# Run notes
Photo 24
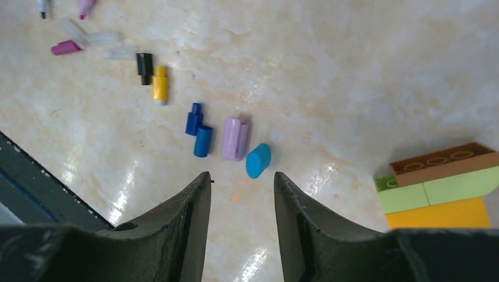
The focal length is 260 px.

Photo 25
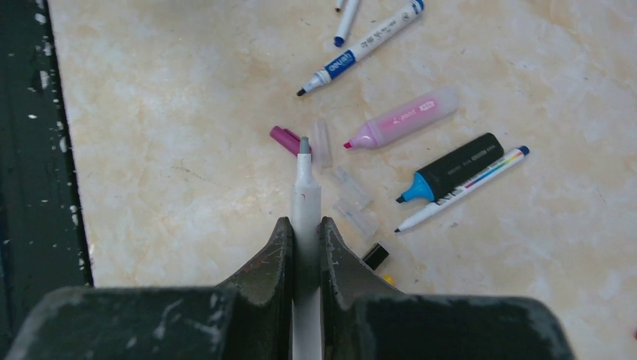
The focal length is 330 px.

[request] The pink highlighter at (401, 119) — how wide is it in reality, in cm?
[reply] 2.4
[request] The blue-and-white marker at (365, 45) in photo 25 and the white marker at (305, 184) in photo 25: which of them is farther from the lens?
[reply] blue-and-white marker
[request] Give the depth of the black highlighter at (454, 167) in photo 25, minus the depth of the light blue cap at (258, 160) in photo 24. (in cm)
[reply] 3.5
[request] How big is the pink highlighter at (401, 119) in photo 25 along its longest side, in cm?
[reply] 10.5
